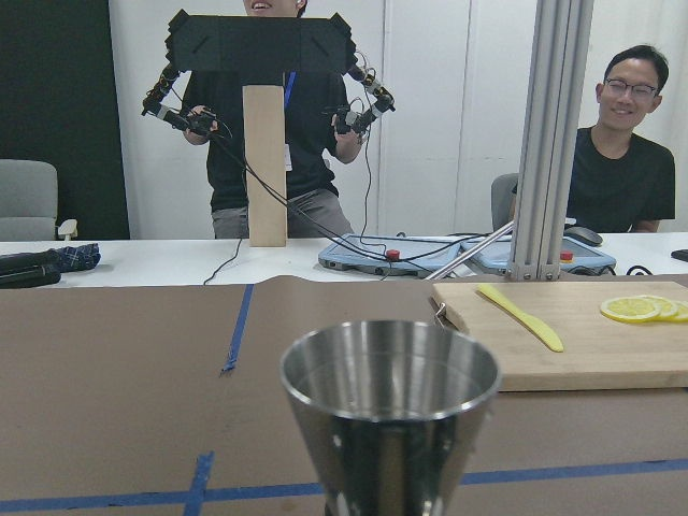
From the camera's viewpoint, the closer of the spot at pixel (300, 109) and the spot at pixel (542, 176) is the spot at pixel (542, 176).
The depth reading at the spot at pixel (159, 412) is 39.2 cm.
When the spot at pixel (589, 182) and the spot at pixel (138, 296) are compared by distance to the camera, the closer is the spot at pixel (138, 296).
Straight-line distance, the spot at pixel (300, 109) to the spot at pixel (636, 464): 142.0 cm.
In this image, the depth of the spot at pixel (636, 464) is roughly 33.7 cm.
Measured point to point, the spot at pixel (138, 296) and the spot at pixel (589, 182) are 154.8 cm apart.
